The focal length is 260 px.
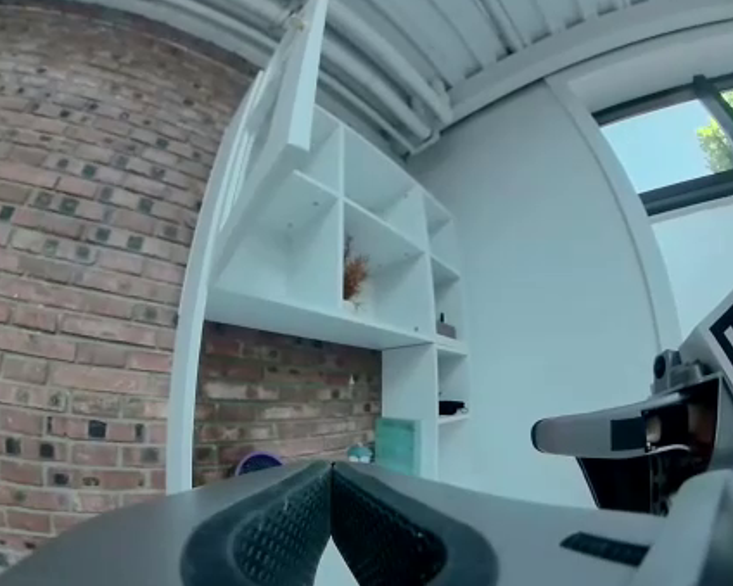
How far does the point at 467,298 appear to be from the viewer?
121.9 cm

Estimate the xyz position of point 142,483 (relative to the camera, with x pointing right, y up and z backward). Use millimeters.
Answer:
(-506, -427, -367)

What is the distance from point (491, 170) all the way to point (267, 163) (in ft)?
4.848

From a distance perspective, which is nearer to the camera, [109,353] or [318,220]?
[109,353]

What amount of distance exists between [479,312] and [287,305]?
3.093 feet

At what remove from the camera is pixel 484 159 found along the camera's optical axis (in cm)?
138.3

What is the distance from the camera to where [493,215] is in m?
1.260

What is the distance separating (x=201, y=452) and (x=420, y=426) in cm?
64.8

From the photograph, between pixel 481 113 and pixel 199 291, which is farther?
pixel 481 113

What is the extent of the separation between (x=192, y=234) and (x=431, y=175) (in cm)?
142.8

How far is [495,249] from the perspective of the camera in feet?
3.946

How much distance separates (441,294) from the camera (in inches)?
45.97

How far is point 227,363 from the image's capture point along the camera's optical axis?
61.9cm

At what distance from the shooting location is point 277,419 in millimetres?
682

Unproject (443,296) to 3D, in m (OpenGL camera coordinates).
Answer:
(0.342, -0.011, -1.163)

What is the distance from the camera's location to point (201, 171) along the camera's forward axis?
0.697m

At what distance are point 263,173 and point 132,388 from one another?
0.588 metres

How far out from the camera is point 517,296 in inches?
42.17

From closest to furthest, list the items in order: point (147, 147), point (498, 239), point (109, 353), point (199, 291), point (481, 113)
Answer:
point (199, 291) → point (109, 353) → point (147, 147) → point (498, 239) → point (481, 113)

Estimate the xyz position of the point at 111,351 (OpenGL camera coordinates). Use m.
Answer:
(-0.571, -0.115, -0.414)

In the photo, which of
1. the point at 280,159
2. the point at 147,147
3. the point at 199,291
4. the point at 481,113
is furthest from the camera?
the point at 481,113

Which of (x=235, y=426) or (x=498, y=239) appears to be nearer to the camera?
(x=235, y=426)

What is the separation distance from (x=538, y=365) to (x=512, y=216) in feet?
2.250
